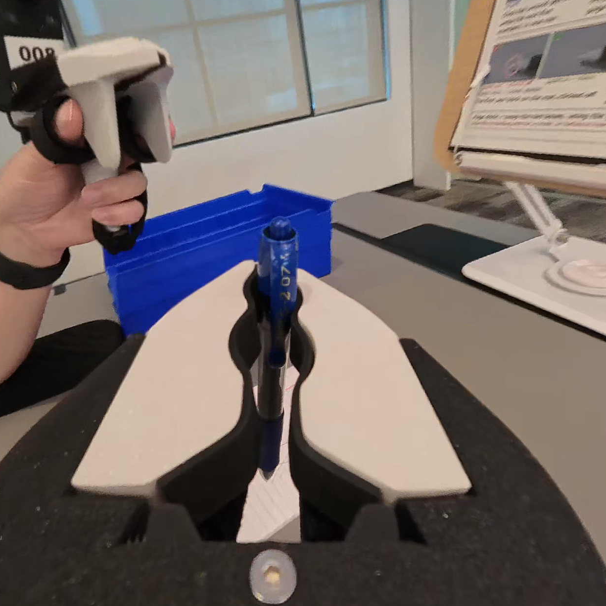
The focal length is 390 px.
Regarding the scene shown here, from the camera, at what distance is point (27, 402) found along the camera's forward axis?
38.8cm

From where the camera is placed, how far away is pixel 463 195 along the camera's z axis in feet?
10.686

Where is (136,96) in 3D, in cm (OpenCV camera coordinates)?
(-10.2, -12.6, 23.2)

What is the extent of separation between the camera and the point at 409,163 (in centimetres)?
364.2

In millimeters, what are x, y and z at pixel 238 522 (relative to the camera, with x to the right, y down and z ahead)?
(-43, 139, 249)

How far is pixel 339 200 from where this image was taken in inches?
34.48

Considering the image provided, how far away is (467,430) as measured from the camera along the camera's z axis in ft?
0.246

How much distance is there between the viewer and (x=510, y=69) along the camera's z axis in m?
0.394

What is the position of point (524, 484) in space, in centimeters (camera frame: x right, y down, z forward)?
(3.5, 2.9, 6.7)

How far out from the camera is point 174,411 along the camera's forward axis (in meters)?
0.073

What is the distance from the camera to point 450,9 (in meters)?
2.844

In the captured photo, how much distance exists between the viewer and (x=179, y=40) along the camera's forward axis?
252.8cm

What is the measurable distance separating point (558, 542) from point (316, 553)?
3.5 centimetres

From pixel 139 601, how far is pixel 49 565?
16mm
